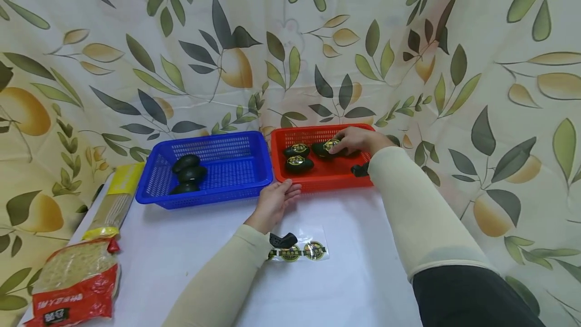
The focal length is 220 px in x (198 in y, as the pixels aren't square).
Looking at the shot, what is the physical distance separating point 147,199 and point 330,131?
1.941ft

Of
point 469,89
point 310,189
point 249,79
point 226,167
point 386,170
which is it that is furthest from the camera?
point 226,167

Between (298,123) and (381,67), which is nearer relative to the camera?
(381,67)

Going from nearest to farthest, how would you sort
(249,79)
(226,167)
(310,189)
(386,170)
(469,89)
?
(386,170) → (469,89) → (249,79) → (310,189) → (226,167)

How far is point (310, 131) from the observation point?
754mm

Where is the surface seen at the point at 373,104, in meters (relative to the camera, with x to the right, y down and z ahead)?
(0.295, -0.211, 0.699)

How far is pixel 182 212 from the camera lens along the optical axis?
0.622 m

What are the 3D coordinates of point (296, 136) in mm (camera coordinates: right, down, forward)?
(52, -104, 759)

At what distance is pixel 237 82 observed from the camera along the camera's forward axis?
1.976 feet

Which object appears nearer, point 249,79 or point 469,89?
point 469,89

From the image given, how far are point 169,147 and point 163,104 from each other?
166mm

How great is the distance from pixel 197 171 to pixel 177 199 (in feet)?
0.488

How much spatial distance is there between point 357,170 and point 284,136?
310mm

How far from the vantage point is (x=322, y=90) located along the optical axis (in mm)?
645

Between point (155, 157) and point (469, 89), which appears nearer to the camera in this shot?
point (469, 89)

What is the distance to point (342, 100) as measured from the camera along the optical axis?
2.240 feet

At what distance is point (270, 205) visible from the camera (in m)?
0.476

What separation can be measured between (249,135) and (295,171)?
208 millimetres

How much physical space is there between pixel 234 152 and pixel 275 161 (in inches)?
7.83

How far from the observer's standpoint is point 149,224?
0.593m

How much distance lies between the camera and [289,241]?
1.418 ft

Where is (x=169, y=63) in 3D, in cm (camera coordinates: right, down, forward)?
(-27.0, -27.0, 52.7)

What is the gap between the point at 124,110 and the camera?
0.594 metres
